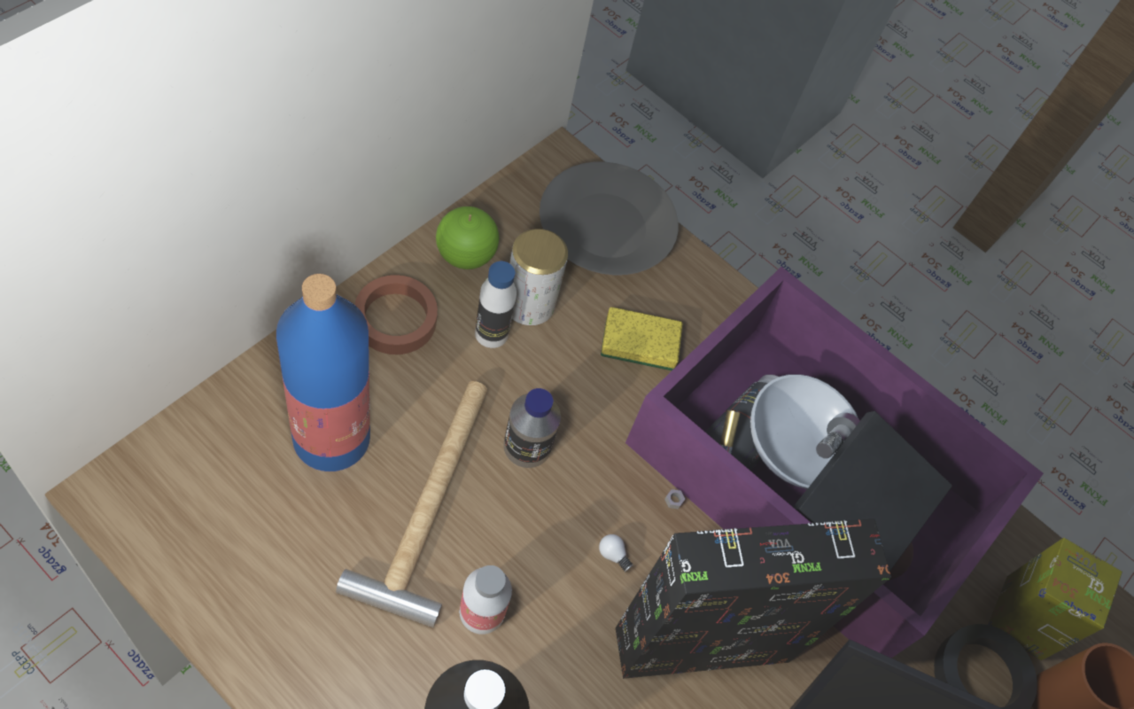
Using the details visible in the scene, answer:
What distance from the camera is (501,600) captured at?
1.123 m

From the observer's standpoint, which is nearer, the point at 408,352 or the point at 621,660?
the point at 621,660

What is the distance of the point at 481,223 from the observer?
1.371 meters

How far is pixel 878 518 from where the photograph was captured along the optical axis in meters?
1.212

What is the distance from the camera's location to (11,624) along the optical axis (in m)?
1.898

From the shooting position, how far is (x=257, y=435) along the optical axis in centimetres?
126.4

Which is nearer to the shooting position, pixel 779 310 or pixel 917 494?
pixel 917 494

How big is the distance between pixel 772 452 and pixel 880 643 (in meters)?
0.237

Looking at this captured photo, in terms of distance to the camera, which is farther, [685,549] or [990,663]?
[990,663]

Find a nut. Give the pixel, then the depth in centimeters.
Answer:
[677,494], 129.7 centimeters

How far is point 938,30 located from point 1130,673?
7.398ft

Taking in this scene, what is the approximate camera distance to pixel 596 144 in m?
2.636

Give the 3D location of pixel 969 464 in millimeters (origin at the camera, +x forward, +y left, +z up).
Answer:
(1306, -475, -130)

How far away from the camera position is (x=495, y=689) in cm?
85.3

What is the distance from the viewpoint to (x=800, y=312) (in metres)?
1.350

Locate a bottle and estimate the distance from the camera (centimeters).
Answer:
(485, 599), 111.4 centimeters

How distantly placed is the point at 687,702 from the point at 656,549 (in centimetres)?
17.1

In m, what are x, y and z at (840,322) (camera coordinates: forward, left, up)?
(1.315, -0.325, 0.038)

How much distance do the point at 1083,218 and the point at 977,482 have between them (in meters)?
1.708
